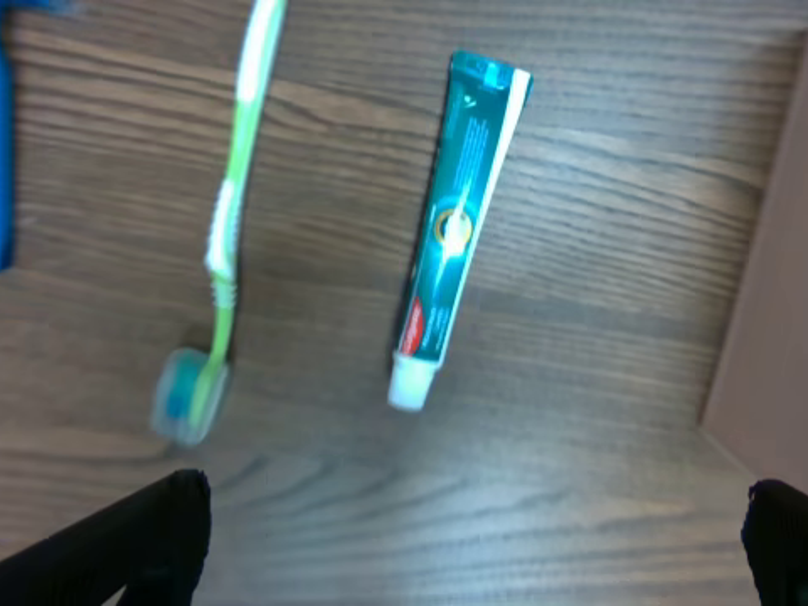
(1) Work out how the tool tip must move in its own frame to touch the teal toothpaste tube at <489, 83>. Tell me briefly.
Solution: Estimate: 0.3 centimeters right, 5.6 centimeters up and 16.2 centimeters forward.
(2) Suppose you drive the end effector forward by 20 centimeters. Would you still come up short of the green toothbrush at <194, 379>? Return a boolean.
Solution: false
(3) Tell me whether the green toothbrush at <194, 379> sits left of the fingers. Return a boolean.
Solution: true
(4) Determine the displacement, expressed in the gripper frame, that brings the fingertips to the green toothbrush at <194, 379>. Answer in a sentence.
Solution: Move the gripper 11.9 centimeters left, 5.6 centimeters down and 11.9 centimeters forward.
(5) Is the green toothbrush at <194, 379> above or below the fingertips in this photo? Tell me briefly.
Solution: The green toothbrush at <194, 379> appears above the fingertips in the photo.
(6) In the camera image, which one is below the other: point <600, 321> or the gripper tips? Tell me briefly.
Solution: The gripper tips appear below point <600, 321> in the camera image.
